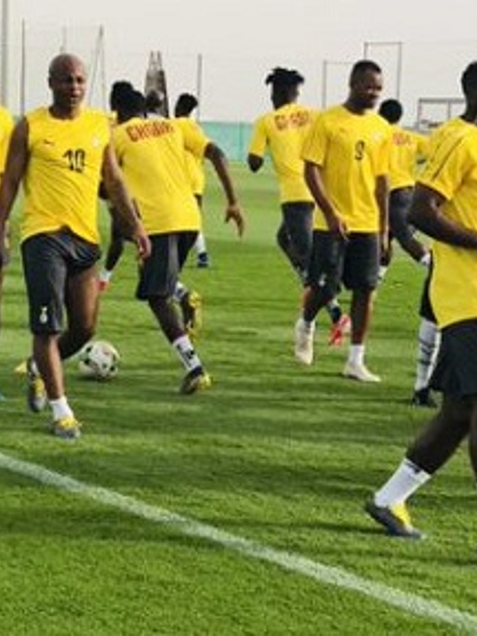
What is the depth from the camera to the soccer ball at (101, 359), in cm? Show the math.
Edge pixels: (77, 359), (120, 359)
Actual span across the line of sight ~ 30.5 cm
Span in pixels = 120 - 77 = 43 px
Focal length ~ 1360 px
Depth = focal length * actual span / span in pixels = 1360 * 30.5 / 43 = 964.7 cm
